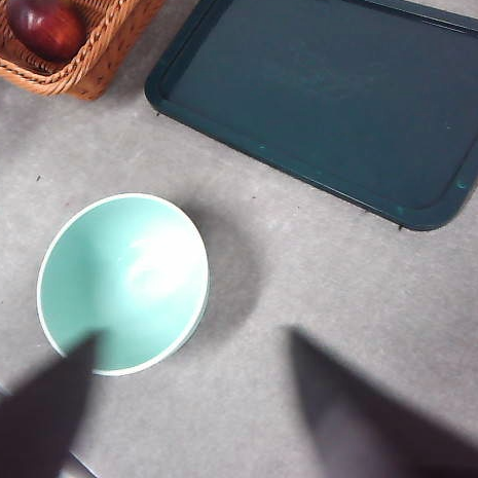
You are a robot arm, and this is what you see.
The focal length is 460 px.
Q: Work out where to send the fingers, relative to themselves, to reach the dark teal tray at (x=370, y=95). Report lengths in centimetres.
A: Right 13.3 centimetres, then up 4.0 centimetres, then forward 25.6 centimetres.
Q: Determine the left-right offset of the teal bowl at (x=123, y=274) from the fingertips. Report lengths in centimetres.
A: Left 5.4 centimetres.
Q: Estimate how much forward motion is left before the fingertips come level with the teal bowl at (x=123, y=274). Report lengths in centimetres.
A: Roughly 22.2 centimetres.
